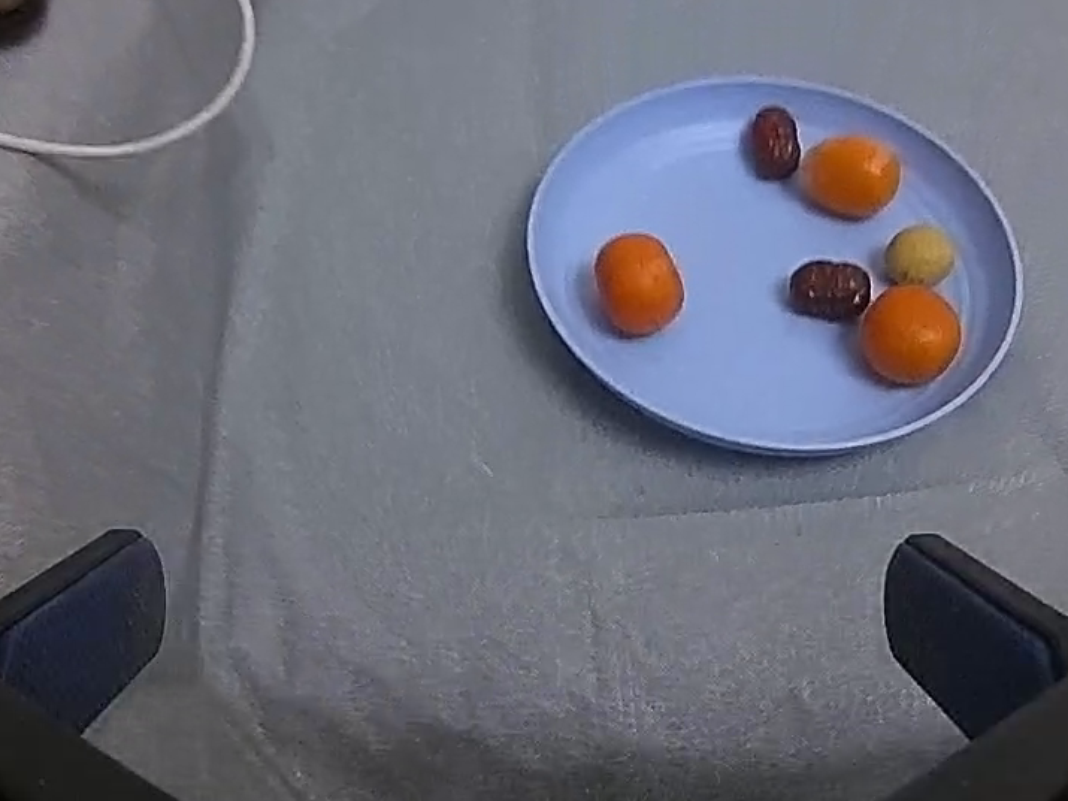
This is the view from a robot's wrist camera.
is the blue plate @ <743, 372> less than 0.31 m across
yes

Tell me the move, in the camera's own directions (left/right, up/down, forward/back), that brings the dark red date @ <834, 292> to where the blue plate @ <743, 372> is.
left 0.037 m / down 0.030 m / back 0.006 m

